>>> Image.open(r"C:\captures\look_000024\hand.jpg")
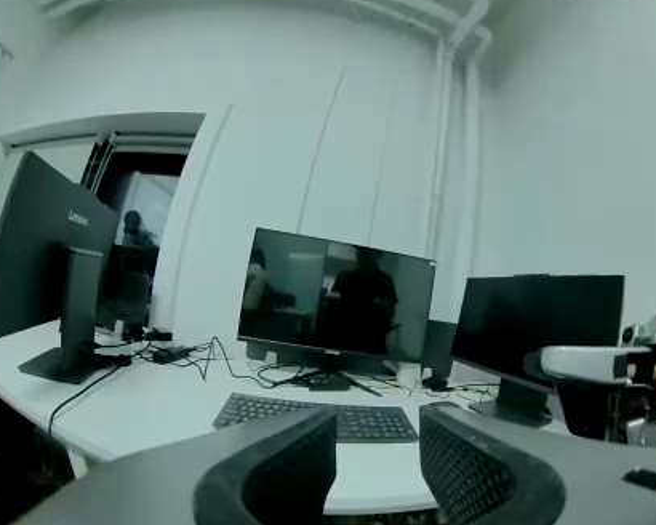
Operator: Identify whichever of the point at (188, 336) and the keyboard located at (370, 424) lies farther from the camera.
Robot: the point at (188, 336)
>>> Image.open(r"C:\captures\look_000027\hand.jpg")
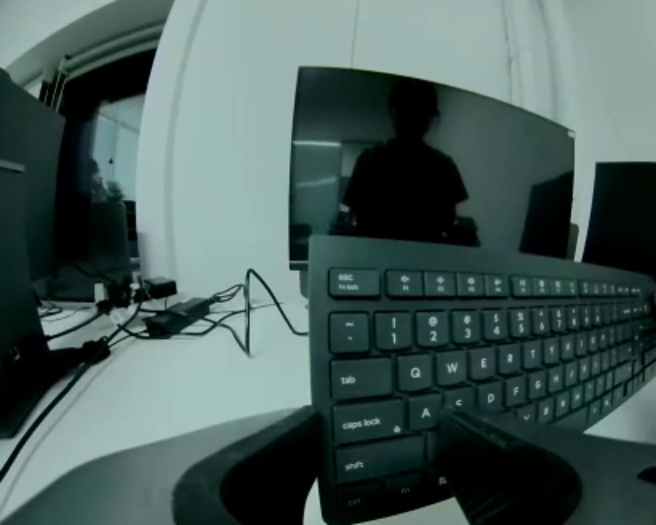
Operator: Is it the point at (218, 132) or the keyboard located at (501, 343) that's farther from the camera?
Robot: the point at (218, 132)
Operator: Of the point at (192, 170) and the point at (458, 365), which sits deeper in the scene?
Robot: the point at (192, 170)
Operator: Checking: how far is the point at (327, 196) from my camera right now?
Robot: 414 millimeters
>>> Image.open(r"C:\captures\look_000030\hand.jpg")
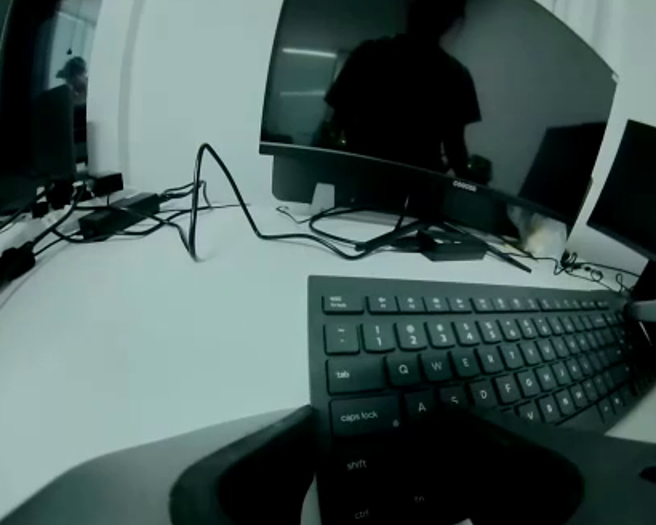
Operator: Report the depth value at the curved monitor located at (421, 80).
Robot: 280 millimeters
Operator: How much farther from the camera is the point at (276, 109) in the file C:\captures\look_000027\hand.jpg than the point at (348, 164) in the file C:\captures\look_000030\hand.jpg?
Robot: 266 millimeters
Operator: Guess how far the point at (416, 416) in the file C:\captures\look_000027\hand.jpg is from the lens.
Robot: 80 millimeters
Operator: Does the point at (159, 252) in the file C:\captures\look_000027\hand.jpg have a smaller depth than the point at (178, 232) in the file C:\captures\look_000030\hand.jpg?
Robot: no
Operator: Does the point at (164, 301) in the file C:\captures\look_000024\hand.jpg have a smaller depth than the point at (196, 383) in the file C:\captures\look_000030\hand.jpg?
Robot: no
